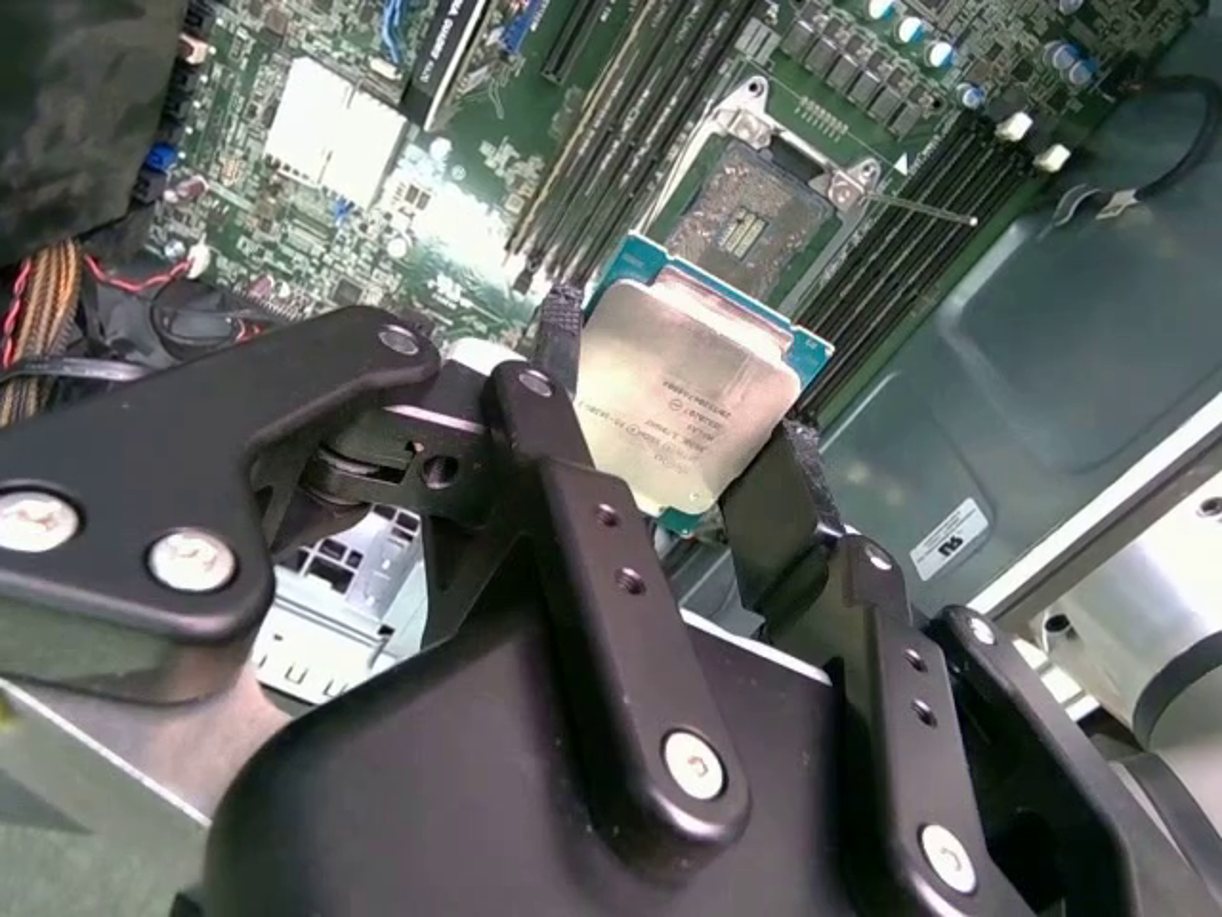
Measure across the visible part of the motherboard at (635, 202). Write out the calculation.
Actual span ≈ 35.5 cm
Endpoints: (161, 202), (1024, 202)
Span in the image = 1024 - 161 = 863 px
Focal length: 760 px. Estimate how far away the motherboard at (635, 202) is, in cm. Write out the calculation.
Depth = focal length × actual span / span in the image = 760 × 35.5 / 863 = 31.3 cm
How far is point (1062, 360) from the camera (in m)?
0.253
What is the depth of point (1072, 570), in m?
0.212
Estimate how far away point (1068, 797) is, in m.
0.087
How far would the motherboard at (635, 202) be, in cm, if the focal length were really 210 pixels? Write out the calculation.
Depth = focal length × actual span / span in the image = 210 × 35.5 / 863 = 8.6 cm
